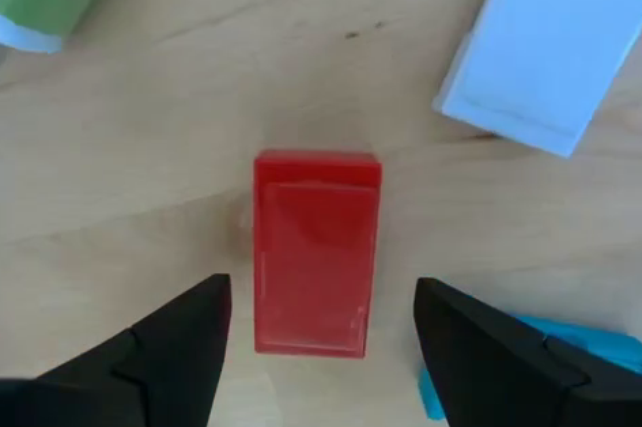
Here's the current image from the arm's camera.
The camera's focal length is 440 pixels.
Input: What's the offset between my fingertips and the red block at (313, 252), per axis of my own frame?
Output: 0.2cm to the left, 0.9cm up and 0.7cm forward
